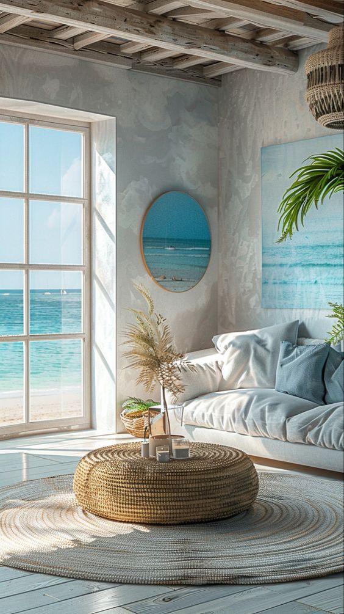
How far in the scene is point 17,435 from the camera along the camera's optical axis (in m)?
4.58

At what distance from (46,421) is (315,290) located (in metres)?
1.82

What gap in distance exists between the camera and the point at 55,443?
438 cm

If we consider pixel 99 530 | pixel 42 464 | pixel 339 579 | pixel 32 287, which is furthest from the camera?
pixel 32 287

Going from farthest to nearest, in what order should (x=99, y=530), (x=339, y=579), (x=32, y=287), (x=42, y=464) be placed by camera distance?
(x=32, y=287) → (x=42, y=464) → (x=99, y=530) → (x=339, y=579)

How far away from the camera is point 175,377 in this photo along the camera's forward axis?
2693 mm

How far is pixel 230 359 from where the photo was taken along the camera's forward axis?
4426mm

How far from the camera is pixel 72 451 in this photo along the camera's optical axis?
420 cm

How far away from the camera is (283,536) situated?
2.62 meters

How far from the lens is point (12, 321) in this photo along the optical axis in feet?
15.0

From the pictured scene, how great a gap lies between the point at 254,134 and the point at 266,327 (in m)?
1.25

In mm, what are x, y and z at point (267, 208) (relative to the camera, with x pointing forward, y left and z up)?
(4824, -601, 618)

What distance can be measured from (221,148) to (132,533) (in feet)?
10.4

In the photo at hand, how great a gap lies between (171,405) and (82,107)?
1816 millimetres

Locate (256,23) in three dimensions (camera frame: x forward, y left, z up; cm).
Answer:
(378, -42, 140)

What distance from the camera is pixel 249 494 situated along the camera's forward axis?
9.39ft

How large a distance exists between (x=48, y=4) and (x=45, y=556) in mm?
2527

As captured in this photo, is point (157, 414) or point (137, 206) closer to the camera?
point (157, 414)

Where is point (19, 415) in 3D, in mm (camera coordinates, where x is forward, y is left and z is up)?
(4598, 917, -652)

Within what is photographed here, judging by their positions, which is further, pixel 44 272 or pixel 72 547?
pixel 44 272

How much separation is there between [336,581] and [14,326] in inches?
111

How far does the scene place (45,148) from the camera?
4.67 metres

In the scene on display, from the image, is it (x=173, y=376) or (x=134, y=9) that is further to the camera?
(x=134, y=9)
